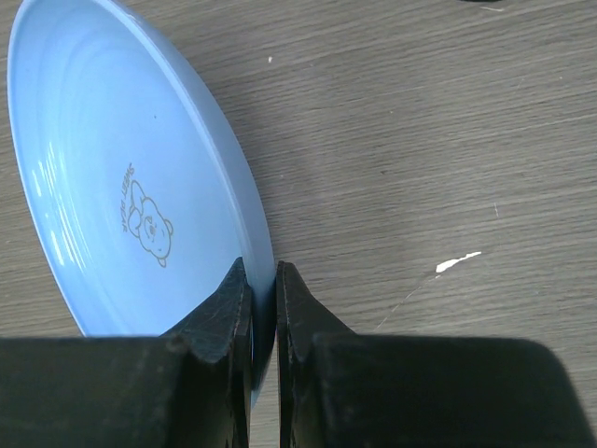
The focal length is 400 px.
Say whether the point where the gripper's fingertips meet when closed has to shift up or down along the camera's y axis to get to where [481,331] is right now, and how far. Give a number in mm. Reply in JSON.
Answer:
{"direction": "down", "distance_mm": 44}

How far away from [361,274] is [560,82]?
0.505ft

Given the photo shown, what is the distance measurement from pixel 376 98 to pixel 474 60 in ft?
0.19

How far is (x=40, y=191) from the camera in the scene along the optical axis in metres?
0.22

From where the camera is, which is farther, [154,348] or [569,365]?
[569,365]

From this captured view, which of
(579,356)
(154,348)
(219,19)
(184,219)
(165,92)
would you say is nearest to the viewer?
(154,348)

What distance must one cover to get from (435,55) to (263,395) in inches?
8.34

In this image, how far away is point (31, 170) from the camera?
0.21m

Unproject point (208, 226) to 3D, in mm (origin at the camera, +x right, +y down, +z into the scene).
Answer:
(-36, 1, 160)

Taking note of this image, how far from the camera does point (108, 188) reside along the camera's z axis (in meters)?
0.20

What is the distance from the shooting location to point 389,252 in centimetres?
24.1

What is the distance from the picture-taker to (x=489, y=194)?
236 mm

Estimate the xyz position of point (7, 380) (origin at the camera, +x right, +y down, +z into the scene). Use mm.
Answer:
(-23, 12, 30)

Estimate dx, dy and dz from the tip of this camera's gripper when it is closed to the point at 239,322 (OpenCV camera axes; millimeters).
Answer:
(-1, 4, -62)

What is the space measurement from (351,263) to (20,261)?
22.6 centimetres

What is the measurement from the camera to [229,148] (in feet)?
0.36

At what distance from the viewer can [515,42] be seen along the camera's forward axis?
0.23 metres

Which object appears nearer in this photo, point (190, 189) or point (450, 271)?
point (190, 189)

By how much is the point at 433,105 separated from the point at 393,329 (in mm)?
133

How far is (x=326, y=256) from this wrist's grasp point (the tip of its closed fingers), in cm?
10.1

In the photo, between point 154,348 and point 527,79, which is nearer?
point 154,348

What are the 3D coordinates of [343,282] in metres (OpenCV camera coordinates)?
(0.027, 0.035, 0.244)

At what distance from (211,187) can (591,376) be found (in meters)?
0.23

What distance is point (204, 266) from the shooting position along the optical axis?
0.558 feet

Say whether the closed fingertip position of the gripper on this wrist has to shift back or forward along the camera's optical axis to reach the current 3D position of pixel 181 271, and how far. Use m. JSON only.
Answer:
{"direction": "forward", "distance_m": 0.033}

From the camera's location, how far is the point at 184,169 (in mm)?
159

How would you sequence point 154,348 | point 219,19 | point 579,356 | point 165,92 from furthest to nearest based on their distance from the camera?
point 219,19 > point 579,356 > point 165,92 > point 154,348
